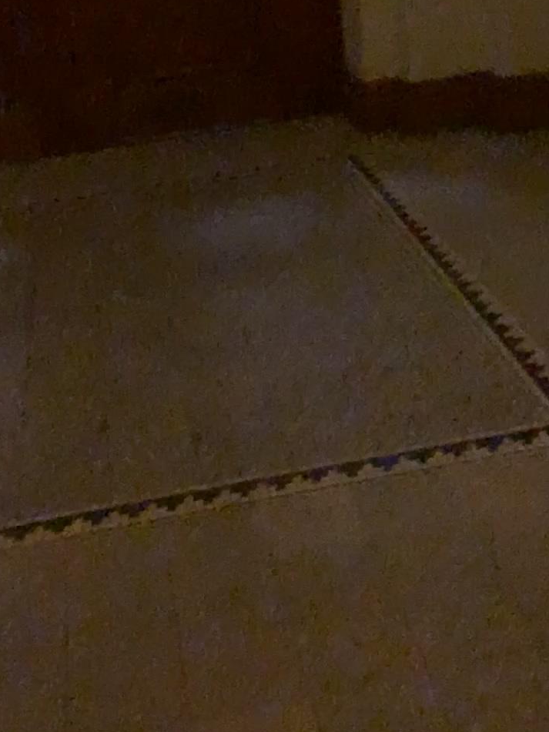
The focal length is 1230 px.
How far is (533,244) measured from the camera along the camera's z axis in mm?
3755

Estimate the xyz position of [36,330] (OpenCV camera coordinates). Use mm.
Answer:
(-691, -104, 3580)

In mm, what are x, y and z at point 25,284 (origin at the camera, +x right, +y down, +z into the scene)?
(-798, -261, 3931)

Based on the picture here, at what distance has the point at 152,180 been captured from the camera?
4804 millimetres

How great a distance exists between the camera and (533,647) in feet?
6.95

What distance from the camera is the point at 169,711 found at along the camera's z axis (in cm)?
209

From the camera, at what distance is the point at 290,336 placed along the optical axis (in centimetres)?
335

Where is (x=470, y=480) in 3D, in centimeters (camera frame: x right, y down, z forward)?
(41, 24, 261)

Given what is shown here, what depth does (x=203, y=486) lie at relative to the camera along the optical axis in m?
2.72

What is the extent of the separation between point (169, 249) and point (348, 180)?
0.84 m

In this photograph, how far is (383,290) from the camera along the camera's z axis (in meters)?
3.56

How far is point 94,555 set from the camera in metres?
2.53

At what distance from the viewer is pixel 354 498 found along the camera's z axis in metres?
2.61
